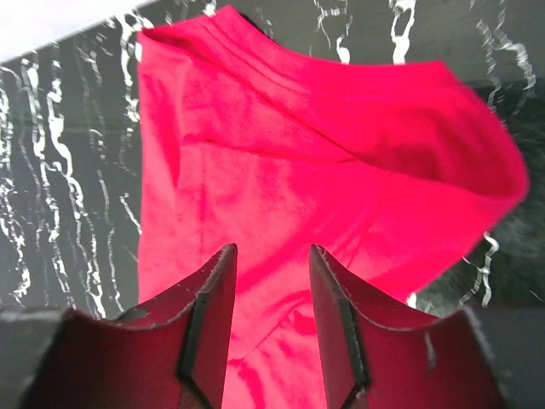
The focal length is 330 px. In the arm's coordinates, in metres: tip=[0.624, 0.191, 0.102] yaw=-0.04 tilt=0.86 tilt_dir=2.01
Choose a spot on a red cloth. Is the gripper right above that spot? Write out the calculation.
Red cloth: at (278, 151)
Spot straight below the gripper: (329, 223)
Gap right in the image ≈ -0.037 m
Gap up in the image ≈ 0.048 m
Image right, in the arm's axes = (cos(yaw), sin(yaw)) = (cos(-0.04), sin(-0.04)) = (0.999, -0.040)
Image up, in the arm's axes = (-sin(yaw), cos(yaw)) = (0.040, 0.999)
Move = gap right × image right + gap up × image up = -0.037 × (0.999, -0.040) + 0.048 × (0.040, 0.999) = (-0.035, 0.049) m
Goal = tip + move = (0.624, 0.191) + (-0.035, 0.049) = (0.589, 0.240) m
Distance to move = √((-0.035)² + 0.049²) = 0.060 m
Lined up (within 0.02 m)? 0.060 ≥ 0.02, so no
